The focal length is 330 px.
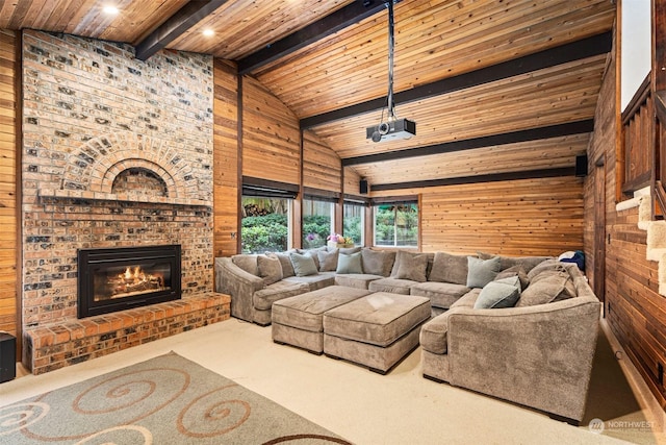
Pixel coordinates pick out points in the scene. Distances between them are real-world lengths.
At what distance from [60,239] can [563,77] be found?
647 cm

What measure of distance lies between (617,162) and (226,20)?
15.1 feet

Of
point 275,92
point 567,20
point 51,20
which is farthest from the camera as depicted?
point 275,92

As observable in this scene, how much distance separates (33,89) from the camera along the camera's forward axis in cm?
316

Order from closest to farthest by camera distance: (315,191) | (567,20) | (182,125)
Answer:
(567,20) < (182,125) < (315,191)

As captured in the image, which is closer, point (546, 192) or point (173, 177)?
point (173, 177)

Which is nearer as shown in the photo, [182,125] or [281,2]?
[281,2]

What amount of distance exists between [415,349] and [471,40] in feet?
12.4

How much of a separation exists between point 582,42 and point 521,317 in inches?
141

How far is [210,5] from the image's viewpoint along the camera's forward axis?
2.98m

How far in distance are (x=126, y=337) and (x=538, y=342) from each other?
3.77 m

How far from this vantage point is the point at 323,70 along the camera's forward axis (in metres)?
5.21

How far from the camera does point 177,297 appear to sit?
430 centimetres

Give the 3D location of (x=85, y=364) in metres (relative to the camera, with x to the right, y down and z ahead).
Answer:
(-2.31, 1.33, 3.06)

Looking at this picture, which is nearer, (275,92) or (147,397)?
(147,397)

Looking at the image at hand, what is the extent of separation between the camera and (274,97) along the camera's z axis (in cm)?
607

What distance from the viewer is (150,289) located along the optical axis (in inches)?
161

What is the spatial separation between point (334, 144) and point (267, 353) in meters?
5.31

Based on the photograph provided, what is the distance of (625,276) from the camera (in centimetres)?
319

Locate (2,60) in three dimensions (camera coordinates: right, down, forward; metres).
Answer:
(-3.07, -1.50, 3.04)

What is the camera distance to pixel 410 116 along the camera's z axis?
19.9 feet

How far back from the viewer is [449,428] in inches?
81.3

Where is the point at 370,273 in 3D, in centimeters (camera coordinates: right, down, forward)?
(65, 88, 562)
